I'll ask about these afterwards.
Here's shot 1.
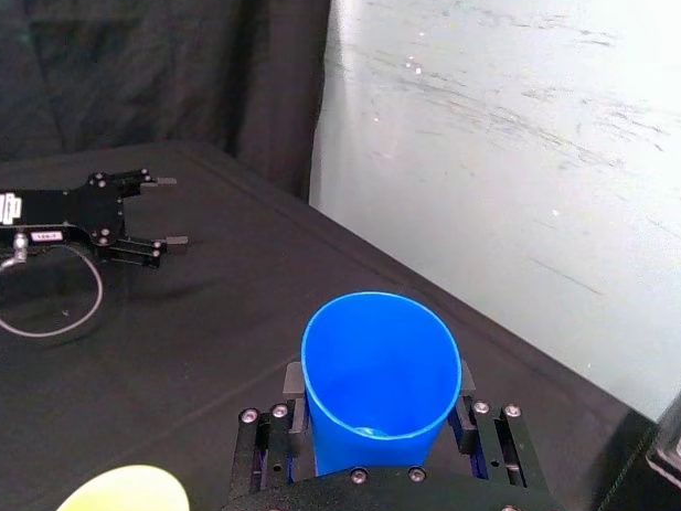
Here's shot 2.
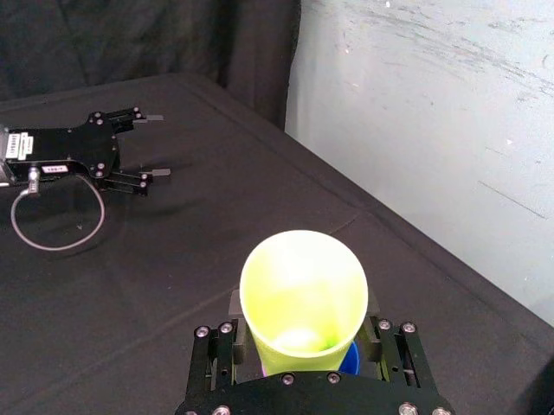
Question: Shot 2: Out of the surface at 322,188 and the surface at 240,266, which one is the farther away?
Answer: Looks like the surface at 322,188.

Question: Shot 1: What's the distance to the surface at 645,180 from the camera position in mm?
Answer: I'd say 557 mm.

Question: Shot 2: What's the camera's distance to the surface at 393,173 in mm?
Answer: That's 790 mm.

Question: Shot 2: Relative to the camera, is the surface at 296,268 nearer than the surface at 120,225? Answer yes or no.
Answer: Yes

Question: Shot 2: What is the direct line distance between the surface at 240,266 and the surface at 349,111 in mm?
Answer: That's roughly 589 mm.

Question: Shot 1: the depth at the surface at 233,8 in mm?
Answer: Somewhere near 781 mm.

